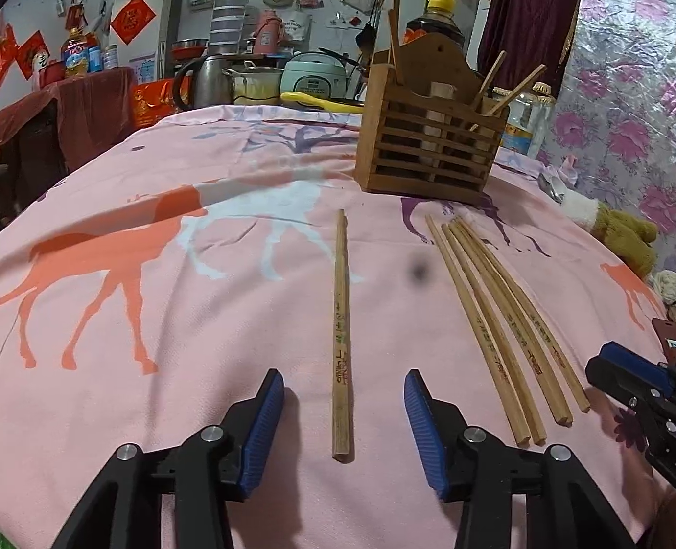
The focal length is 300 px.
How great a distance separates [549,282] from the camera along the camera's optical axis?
0.225m

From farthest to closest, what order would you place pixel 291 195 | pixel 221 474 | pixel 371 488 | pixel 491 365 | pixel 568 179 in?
pixel 568 179 > pixel 291 195 > pixel 491 365 > pixel 371 488 > pixel 221 474

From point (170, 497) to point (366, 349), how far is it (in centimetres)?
11.2

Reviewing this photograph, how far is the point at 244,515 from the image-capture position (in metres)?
0.075

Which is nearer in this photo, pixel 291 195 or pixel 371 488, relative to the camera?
pixel 371 488

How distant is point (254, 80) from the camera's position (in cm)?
79.4

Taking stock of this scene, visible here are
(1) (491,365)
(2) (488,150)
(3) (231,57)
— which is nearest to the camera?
(1) (491,365)

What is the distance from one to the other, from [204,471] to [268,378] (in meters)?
0.053

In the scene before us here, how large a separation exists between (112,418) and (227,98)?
1.029 metres

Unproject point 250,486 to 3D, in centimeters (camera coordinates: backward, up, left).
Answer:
(-6.0, -5.3, 2.3)

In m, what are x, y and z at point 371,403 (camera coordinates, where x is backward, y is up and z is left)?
(-0.121, -0.056, -0.015)

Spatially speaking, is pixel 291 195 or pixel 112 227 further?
pixel 291 195

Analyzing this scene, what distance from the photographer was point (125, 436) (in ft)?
0.282

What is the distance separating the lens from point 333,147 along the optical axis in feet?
1.358

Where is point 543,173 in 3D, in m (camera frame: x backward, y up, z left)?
(-0.643, 0.288, -0.549)

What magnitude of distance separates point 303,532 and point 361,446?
4.2cm

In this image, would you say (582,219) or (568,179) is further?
(568,179)

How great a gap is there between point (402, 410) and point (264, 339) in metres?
0.073

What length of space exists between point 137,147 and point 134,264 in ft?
1.140

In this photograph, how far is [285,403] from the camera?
0.115m

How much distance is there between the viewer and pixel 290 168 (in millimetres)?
306

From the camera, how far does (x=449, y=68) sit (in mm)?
272

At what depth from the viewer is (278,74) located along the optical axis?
0.816 m
